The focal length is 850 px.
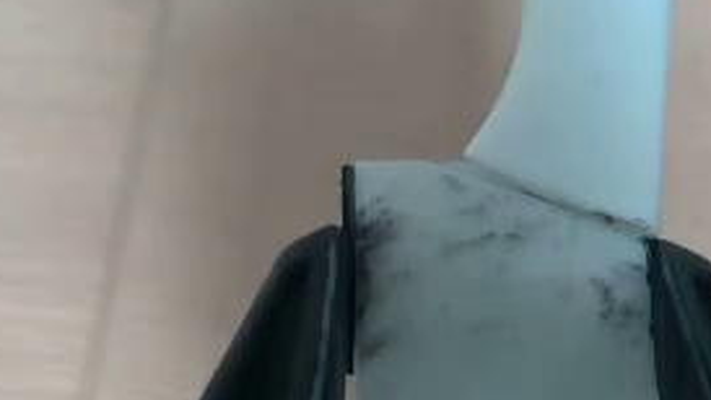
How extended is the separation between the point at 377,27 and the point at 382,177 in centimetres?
13.8

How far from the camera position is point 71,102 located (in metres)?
0.256

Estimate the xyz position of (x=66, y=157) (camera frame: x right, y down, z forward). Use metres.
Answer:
(-0.080, -0.011, 0.249)

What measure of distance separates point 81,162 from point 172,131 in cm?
2.6

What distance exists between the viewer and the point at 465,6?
261 millimetres

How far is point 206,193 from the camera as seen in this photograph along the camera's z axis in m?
0.242

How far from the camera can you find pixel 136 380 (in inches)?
8.75

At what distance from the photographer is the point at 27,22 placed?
10.52 inches

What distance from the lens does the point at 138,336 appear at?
0.745ft

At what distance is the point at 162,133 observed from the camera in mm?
250

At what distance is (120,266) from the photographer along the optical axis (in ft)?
0.771

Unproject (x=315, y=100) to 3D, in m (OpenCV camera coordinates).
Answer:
(-0.011, -0.028, 0.252)

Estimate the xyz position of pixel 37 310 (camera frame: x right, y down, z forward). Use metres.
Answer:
(-0.083, 0.030, 0.231)

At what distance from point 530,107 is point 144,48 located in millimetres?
160

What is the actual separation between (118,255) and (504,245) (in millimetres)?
140

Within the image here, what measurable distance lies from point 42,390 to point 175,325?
3.7 centimetres

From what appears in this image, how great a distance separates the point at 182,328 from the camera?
227 millimetres
